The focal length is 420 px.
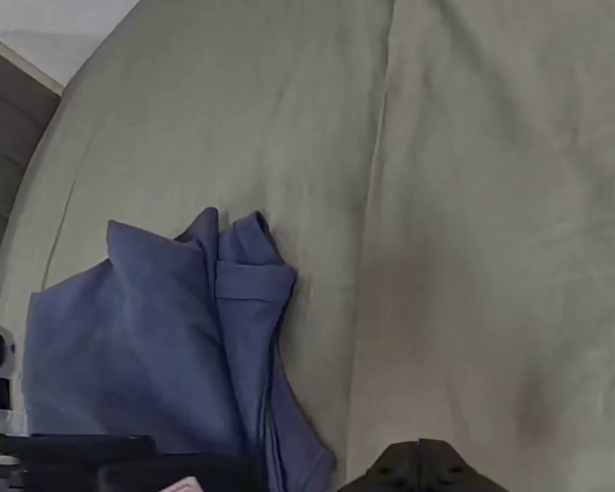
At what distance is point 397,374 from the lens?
158mm

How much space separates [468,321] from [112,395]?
0.19 metres

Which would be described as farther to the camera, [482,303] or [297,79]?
[297,79]

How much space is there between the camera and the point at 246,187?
0.884ft

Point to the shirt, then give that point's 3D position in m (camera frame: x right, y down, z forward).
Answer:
[148, 337], at (-0.085, 0.046, 0.212)

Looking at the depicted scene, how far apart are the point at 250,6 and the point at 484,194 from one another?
1.240ft

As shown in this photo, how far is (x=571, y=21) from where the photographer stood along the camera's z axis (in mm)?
171

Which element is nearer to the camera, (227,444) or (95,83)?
(227,444)

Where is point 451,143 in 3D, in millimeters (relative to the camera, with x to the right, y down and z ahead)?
(65, -49, 185)

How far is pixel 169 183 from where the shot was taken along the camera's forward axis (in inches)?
13.50

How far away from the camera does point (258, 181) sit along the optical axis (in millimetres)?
264

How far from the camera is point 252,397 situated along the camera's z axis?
7.27 inches

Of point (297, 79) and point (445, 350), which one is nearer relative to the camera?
point (445, 350)

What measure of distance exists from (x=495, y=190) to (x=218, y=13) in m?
0.45

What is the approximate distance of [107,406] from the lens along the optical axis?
8.34 inches

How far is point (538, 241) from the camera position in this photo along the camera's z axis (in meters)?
0.14

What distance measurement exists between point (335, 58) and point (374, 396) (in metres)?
0.22

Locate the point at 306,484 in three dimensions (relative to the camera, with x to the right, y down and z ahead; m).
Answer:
(-0.005, 0.098, 0.158)
